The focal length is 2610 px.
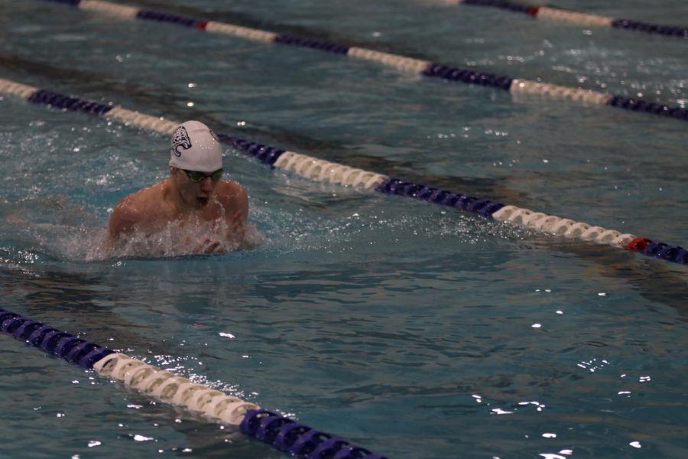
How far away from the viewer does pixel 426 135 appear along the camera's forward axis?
13.5m

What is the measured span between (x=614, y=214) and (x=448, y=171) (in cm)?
164

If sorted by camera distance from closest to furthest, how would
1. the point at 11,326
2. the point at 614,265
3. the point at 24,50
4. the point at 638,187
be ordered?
the point at 11,326
the point at 614,265
the point at 638,187
the point at 24,50

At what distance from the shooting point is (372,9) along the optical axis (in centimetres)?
2097

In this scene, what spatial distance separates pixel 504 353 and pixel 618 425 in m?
1.02

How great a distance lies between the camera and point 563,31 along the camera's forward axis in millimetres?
18766

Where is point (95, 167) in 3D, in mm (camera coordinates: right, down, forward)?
(-1171, -290, 12297)

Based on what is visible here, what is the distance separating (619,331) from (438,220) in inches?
107

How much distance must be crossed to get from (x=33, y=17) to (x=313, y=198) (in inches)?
361

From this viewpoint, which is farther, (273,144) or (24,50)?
(24,50)

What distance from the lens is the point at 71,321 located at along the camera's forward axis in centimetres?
814

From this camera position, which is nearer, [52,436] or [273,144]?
[52,436]

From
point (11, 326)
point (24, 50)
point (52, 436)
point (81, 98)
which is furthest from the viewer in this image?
point (24, 50)

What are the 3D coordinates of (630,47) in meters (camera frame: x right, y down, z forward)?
(1.95, -1.24, 17.72)

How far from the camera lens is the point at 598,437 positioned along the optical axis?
253 inches

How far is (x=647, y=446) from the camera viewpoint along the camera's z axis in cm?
635

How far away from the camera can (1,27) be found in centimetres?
1944

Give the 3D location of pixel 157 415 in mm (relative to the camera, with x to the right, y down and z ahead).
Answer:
(-482, 480, 6715)

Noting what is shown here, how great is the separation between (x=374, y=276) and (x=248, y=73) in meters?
7.51

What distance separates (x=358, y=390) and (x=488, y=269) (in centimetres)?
230

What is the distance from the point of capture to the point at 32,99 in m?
15.1

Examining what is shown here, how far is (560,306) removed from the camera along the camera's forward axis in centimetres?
848

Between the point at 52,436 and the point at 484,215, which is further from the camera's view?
the point at 484,215
